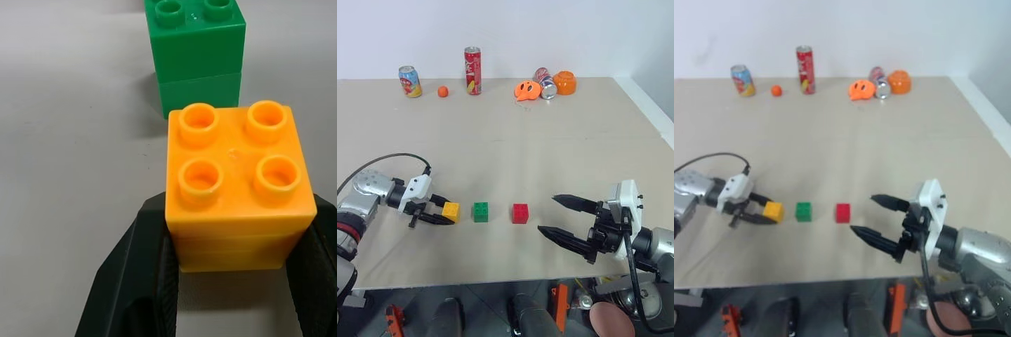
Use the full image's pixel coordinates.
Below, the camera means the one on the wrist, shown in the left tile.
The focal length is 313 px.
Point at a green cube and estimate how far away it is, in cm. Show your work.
Position in the image: (196, 48)
Endpoints: (150, 38), (245, 25)
Size in pixels = √((245 − 150)² + (38 − 25)²) = 96 px
True size ≈ 3.0 cm
Distance = focal length × true size / size in pixels = 313 × 3.0 / 96 = 9.8 cm
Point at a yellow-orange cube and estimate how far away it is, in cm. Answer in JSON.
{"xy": [237, 186], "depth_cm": 7.0}
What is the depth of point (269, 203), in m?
0.068
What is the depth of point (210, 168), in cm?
6.8
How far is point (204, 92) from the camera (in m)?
0.114
